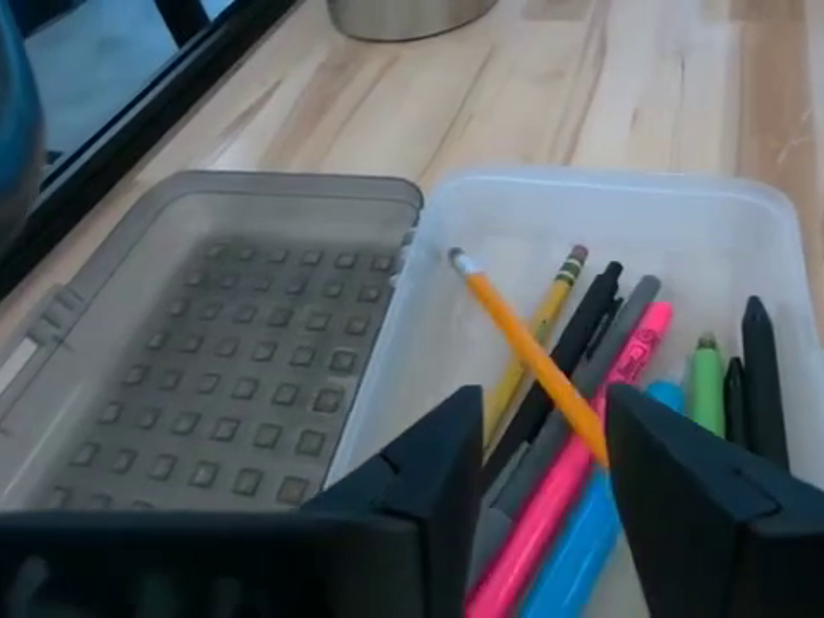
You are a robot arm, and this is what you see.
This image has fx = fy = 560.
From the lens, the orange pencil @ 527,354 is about 194 millimetres away.
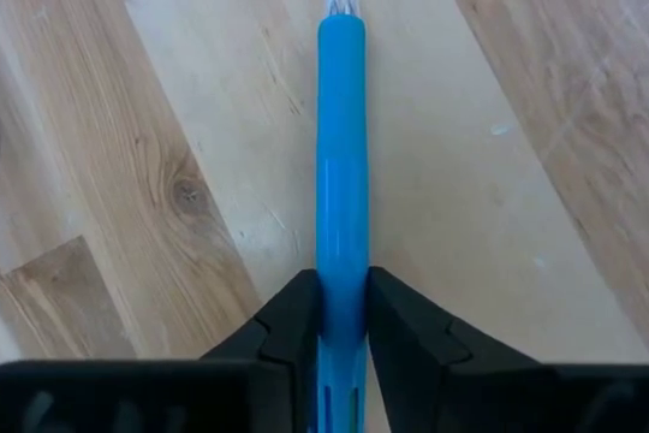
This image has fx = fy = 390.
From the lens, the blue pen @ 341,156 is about 99 millimetres away.
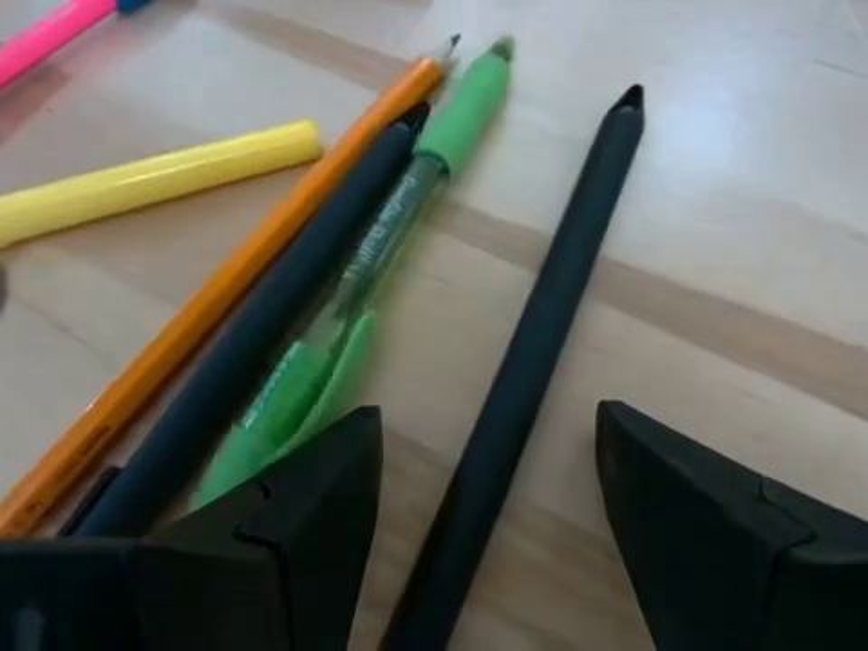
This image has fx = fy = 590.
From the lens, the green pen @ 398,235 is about 125 millimetres away.
